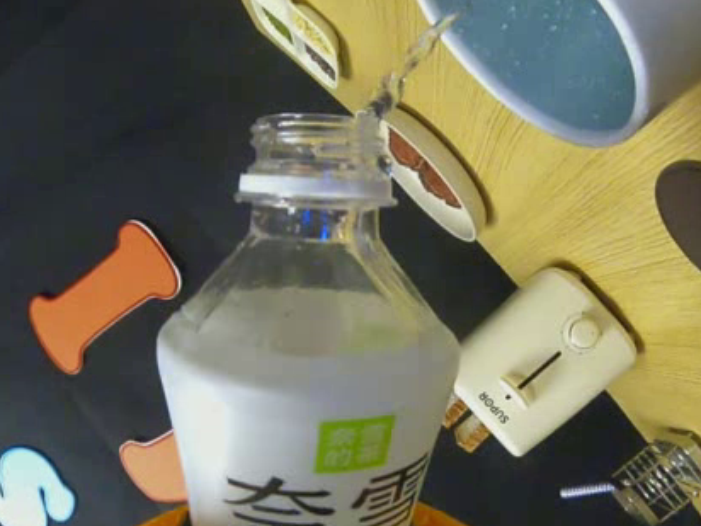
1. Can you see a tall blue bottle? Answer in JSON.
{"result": false}
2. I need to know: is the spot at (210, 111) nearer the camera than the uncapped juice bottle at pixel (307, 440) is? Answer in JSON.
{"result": false}
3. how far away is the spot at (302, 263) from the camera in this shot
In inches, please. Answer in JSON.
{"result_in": 4}
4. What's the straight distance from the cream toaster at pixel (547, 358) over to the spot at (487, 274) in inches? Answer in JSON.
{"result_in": 13}
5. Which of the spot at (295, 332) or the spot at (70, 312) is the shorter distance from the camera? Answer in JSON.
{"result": "spot at (295, 332)"}
